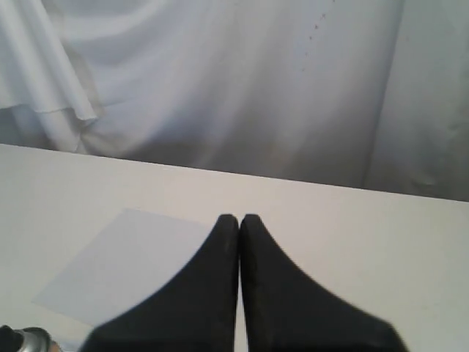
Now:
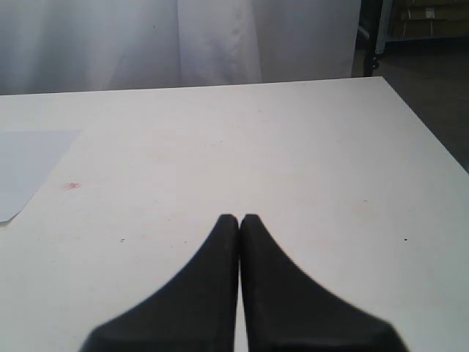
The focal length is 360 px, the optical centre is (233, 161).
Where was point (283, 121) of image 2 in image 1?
out of view
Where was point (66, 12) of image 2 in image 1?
[266, 87]
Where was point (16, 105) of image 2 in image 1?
[215, 187]
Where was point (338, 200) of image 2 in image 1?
out of view
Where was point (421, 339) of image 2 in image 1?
out of view
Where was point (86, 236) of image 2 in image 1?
out of view
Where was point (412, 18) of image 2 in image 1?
out of view
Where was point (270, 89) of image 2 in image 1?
out of view
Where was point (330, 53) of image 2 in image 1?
out of view
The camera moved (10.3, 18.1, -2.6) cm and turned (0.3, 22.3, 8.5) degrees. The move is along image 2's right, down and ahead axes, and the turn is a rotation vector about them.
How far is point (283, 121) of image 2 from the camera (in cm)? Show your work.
In image 1: out of view, so can't triangulate
Depth by eye: about 56.0 cm
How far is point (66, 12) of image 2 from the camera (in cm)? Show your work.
In image 1: (266, 87)
Lens distortion: small
With the camera's turn undone = (266, 87) rotated by (-0.3, -22.3, -8.5) degrees = (111, 92)
Parallax in y = 92 - 12 = 80 px
Pixels from centre = 92 - 161 = -69 px
Depth = (focal length * move down - pixels from centre * move ahead) / parallax = (360 * 18.1 - (-69) * (-2.6)) / 80 = (6516 - 179.4) / 80 = 6336.6 / 80 = 79.2 cm
